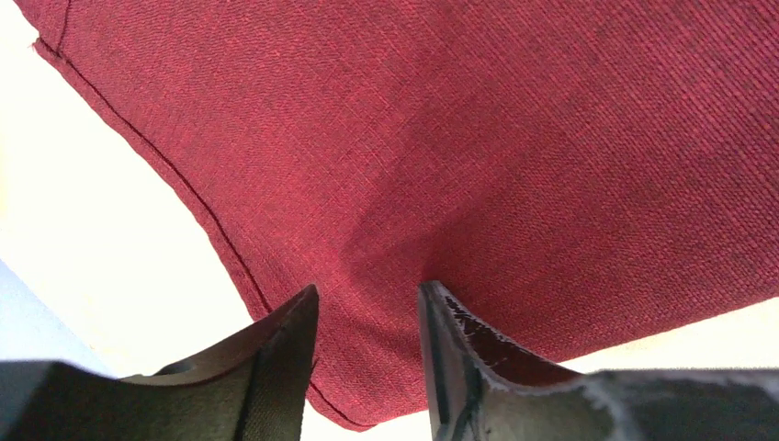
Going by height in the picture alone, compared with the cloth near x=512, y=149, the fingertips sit lower.
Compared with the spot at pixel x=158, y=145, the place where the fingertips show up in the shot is lower.
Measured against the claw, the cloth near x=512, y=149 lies right.
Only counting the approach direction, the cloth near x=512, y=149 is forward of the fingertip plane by 1.1 centimetres.
